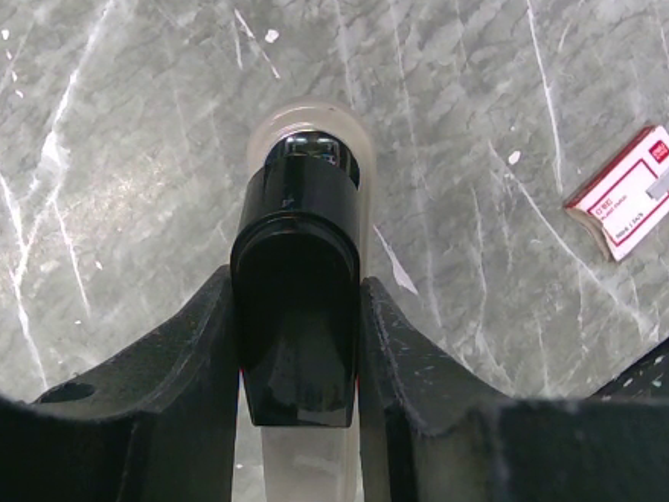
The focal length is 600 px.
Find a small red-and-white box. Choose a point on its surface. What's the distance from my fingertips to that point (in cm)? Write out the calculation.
Where the fingertips would meet: at (306, 285), depth ~ 14.9 cm
Small red-and-white box: at (625, 202), depth ~ 31.5 cm
Forward = object depth - fingertip depth = 31.5 - 14.9 = 16.6 cm
Right of the fingertips ~ 16.3 cm
Down from the fingertips ~ -2.4 cm
Total distance = sqrt(forward**2 + right**2 + down**2) = sqrt(16.6**2 + 16.3**2 + (-2.4)**2) = 23.4 cm
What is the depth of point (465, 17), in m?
0.315
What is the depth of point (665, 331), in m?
0.331
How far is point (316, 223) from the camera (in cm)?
12.0
